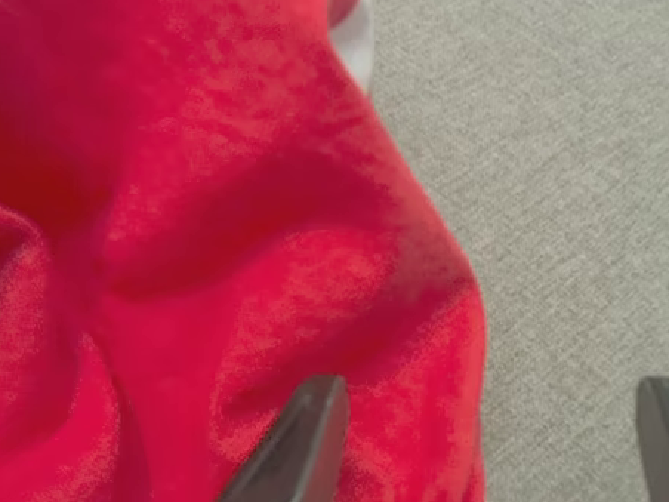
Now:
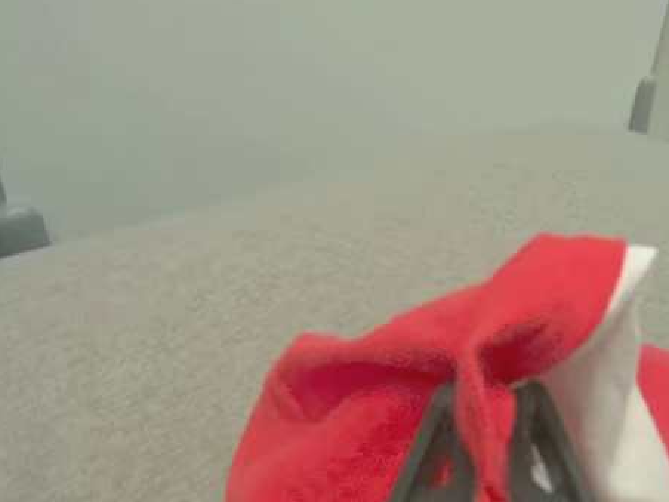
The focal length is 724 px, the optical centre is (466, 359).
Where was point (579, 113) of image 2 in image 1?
out of view
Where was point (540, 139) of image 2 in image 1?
out of view
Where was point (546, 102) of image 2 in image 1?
out of view
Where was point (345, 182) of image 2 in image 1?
out of view
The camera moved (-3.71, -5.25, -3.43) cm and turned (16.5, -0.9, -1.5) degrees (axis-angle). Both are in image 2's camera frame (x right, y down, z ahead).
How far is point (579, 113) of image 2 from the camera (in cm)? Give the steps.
Match in image 1: out of view, so can't triangulate
Estimated depth: about 111.8 cm
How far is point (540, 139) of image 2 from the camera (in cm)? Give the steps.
Match in image 1: out of view, so can't triangulate
Estimated depth: about 55.5 cm
